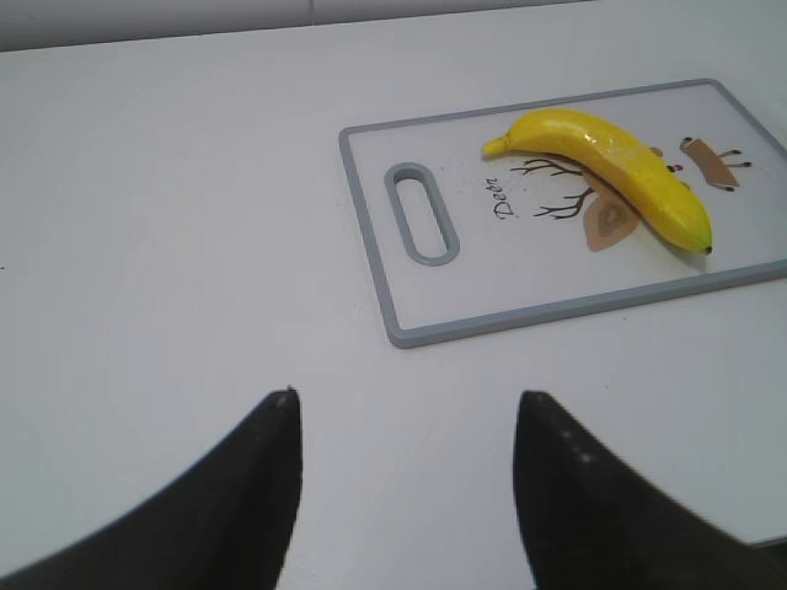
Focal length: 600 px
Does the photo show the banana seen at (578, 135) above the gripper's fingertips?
yes
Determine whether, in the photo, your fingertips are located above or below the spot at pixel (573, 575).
above
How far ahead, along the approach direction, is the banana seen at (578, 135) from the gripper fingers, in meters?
0.384
